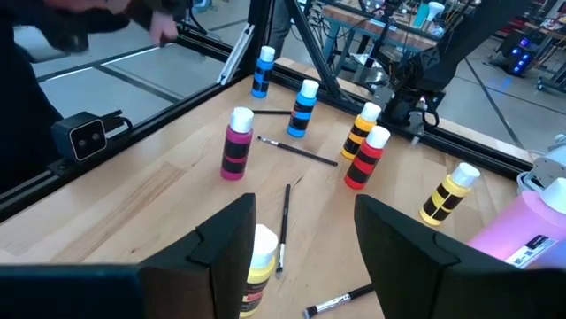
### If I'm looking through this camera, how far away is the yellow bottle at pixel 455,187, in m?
0.381

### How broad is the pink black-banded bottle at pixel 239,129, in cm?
3.2

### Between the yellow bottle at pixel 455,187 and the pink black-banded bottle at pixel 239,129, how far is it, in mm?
294

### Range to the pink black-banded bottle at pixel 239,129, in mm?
353

